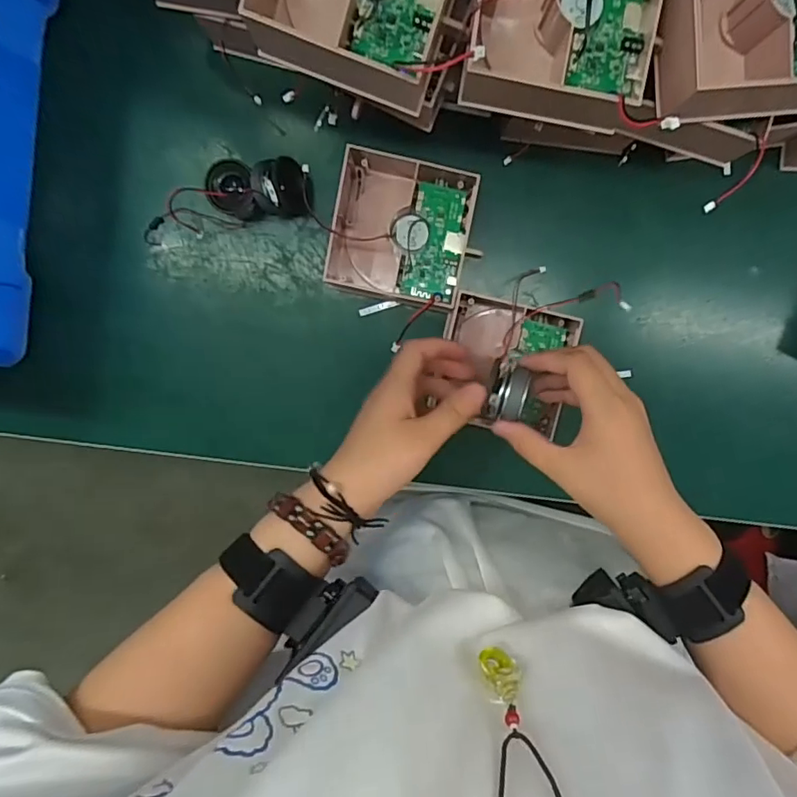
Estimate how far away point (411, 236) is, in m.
0.404
